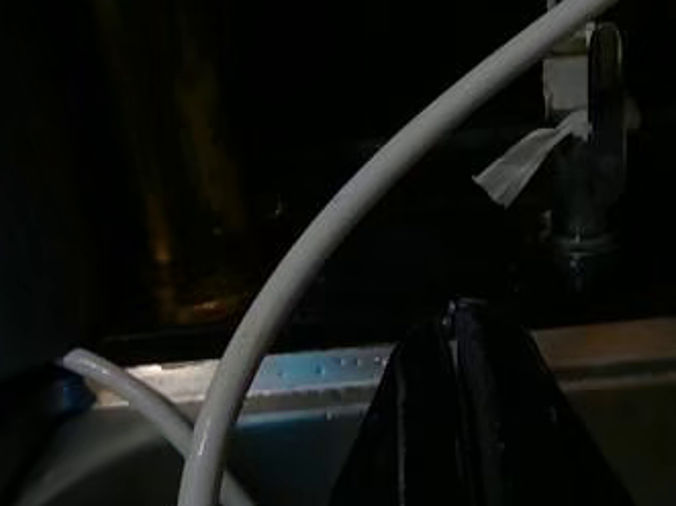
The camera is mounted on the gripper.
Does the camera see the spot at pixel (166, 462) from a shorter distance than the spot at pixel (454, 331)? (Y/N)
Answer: N
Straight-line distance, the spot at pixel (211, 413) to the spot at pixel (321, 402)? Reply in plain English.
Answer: The estimated distance from the spot at pixel (321, 402) to the spot at pixel (211, 413) is 14.7 centimetres.
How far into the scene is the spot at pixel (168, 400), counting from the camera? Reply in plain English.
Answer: Relative to the camera, the spot at pixel (168, 400) sits at a depth of 38.7 centimetres.
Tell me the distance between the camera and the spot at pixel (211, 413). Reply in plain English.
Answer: The camera depth at the spot at pixel (211, 413) is 24.1 centimetres.
